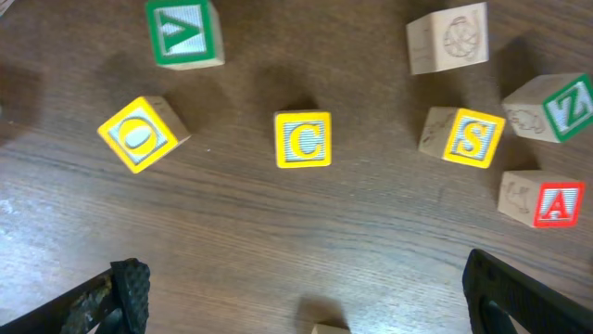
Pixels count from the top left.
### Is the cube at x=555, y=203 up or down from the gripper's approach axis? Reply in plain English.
To aim directly at the cube at x=555, y=203, the end effector must shift, in its own frame, down.

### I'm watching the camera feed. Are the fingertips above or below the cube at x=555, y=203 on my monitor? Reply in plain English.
In the 2D image, the fingertips are below the cube at x=555, y=203.

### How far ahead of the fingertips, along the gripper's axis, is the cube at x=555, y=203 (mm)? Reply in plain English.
The approach depth from the fingertips to the cube at x=555, y=203 is about 90 millimeters.

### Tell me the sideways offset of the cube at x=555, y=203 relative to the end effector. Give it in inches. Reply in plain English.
Centering the tool tip on the cube at x=555, y=203 calls for a sideways translation of 6.5 inches to the right.

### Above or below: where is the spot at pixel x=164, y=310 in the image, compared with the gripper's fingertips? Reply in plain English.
In the image, the spot at pixel x=164, y=310 is below the gripper's fingertips.

